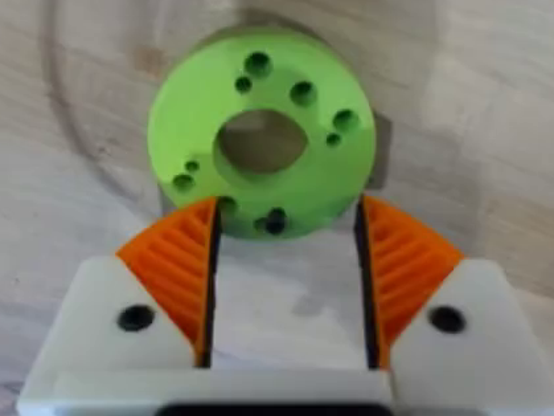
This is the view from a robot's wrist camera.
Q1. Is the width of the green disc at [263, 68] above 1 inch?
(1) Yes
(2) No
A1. (1)

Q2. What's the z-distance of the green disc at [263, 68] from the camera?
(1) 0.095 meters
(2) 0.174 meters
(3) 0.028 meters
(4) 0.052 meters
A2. (2)

